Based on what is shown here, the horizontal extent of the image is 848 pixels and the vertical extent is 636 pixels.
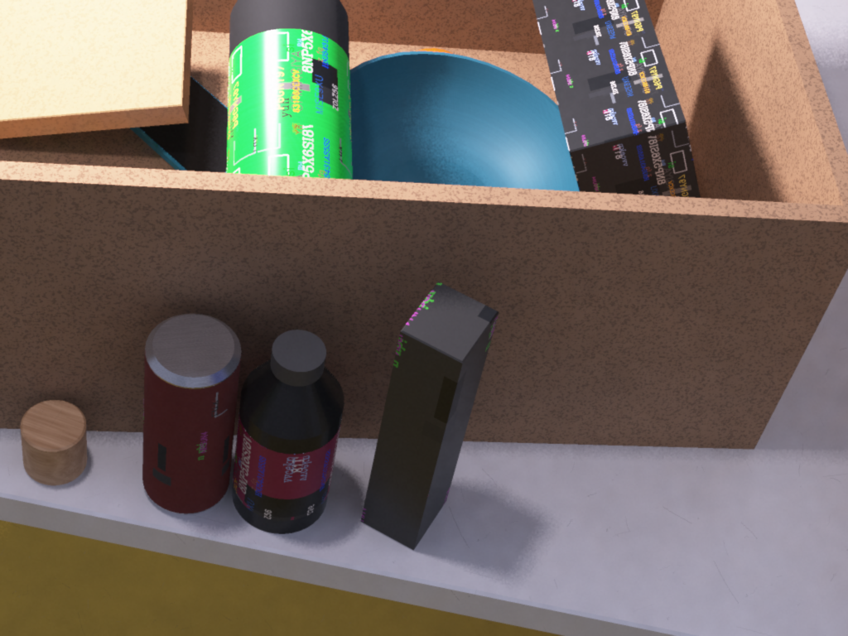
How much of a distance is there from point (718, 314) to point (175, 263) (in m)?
0.322

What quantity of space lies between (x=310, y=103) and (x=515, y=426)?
0.247 m

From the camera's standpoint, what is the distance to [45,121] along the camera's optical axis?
1110 mm

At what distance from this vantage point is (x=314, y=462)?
0.919m

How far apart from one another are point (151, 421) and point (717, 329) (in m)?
0.341

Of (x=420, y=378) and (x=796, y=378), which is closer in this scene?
(x=420, y=378)

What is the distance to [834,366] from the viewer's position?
112.4cm

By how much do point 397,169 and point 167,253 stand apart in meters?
0.258

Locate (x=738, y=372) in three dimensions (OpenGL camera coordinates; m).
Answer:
(0.197, -0.034, -0.998)

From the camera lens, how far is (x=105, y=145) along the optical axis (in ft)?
3.792

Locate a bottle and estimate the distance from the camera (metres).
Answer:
(287, 436), 0.894 metres

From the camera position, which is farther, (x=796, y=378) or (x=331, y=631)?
(x=331, y=631)

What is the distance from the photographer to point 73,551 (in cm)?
198.1

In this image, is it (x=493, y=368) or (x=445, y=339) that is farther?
(x=493, y=368)

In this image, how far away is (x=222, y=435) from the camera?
0.917 meters

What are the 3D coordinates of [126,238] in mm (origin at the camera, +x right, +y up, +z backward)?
(-162, 43, -865)

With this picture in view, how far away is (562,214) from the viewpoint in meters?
0.876

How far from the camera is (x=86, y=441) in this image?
38.00 inches
